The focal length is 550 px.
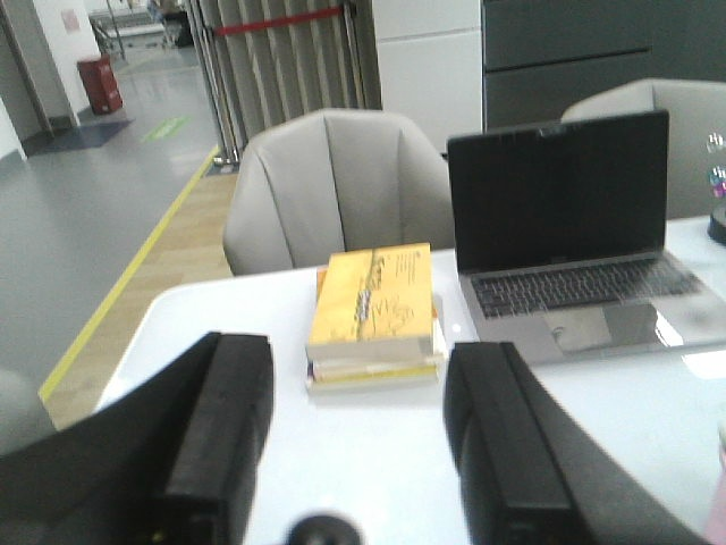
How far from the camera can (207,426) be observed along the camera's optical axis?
0.09 meters

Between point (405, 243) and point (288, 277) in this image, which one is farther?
point (405, 243)

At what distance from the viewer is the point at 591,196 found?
30.84 inches

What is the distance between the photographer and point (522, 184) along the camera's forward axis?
775 millimetres

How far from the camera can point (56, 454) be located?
7.0 centimetres

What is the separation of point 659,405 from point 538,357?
5.04 inches

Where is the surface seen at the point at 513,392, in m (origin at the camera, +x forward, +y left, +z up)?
(0.095, -0.025, -0.025)

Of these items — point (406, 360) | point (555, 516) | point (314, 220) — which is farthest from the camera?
point (314, 220)

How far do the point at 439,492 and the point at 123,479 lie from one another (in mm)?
499

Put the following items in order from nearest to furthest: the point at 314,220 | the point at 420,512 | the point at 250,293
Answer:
the point at 420,512 < the point at 250,293 < the point at 314,220

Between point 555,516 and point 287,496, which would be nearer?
point 555,516

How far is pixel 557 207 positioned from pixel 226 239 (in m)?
0.59

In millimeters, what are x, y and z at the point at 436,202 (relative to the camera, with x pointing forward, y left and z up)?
(1085, -141, 86)

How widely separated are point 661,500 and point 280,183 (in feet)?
2.76

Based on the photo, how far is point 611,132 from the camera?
754mm

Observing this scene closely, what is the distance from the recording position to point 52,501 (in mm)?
61

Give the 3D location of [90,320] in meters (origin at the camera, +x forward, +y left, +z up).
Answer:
(2.308, 1.128, -0.304)

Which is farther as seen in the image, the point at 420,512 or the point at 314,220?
the point at 314,220

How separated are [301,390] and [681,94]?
2.937 feet

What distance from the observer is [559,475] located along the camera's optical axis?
0.249 feet

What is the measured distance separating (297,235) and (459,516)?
74.0 centimetres

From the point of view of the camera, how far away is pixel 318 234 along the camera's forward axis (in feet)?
3.83

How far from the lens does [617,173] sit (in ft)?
2.54
